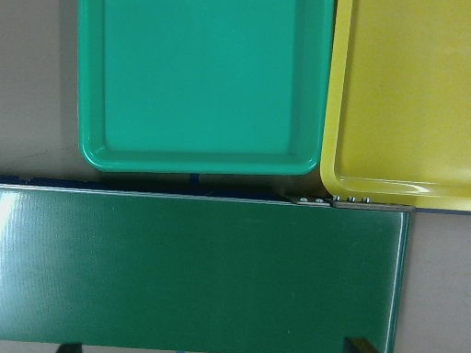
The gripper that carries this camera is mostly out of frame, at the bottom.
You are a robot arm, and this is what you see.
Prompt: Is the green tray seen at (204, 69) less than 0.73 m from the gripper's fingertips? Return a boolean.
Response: true

